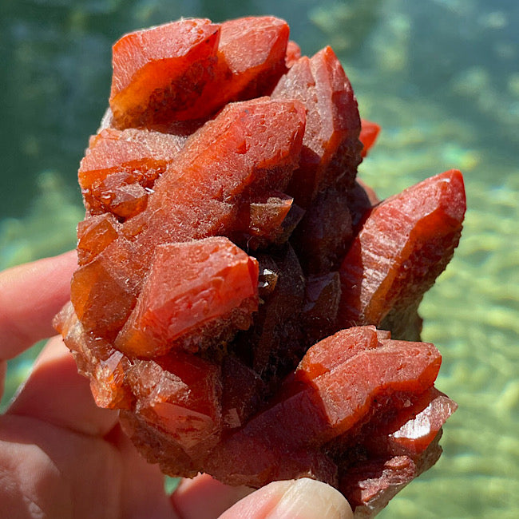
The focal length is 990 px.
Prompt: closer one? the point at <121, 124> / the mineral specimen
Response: The mineral specimen.

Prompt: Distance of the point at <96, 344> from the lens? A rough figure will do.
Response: About 17 centimeters.

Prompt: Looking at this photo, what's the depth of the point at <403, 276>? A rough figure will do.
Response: About 18 centimeters.

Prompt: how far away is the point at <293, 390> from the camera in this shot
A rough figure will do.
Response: About 17 centimeters.

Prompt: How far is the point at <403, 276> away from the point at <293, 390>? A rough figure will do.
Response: About 3 centimeters.

